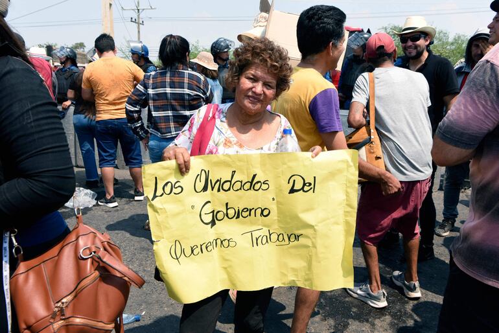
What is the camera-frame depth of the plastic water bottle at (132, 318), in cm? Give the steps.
Edge pixels: (123, 319), (140, 319)
Real size across the line of sight ≈ 12.5 cm
Size in the image = 140 - 123 = 17 px
Focal length ≈ 410 px
Distance from the camera = focal length * real size / size in the image = 410 * 12.5 / 17 = 301.5 cm
